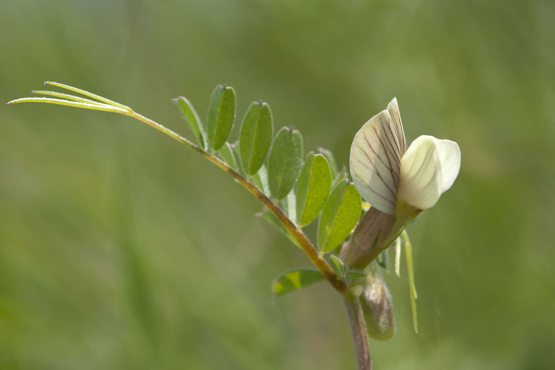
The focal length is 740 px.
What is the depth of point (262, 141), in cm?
12.3
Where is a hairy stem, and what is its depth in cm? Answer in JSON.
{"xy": [358, 331], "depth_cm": 11.1}
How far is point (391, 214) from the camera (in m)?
0.109
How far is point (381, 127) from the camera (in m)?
0.104
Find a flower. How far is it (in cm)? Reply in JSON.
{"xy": [394, 181], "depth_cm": 10.8}
